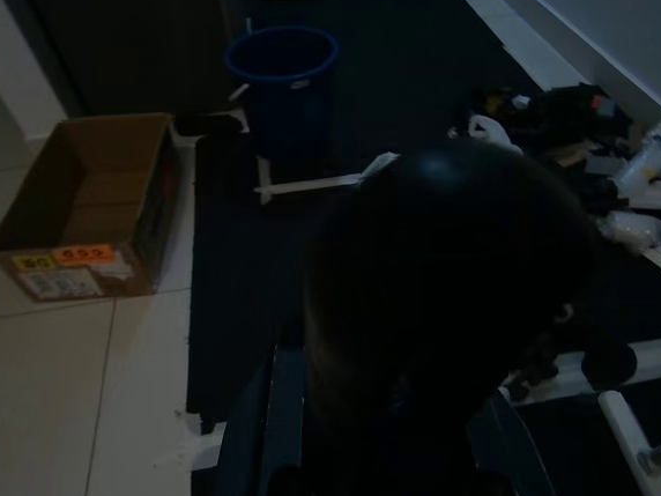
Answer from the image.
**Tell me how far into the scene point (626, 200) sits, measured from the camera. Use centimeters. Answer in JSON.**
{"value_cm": 86.4}

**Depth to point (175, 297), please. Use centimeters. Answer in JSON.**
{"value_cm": 82.0}

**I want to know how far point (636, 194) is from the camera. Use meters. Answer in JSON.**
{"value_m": 0.875}

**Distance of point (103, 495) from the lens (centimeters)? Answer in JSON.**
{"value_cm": 61.7}

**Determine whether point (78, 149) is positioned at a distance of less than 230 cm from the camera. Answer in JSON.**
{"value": true}

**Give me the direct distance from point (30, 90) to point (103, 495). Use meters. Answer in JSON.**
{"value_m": 0.803}

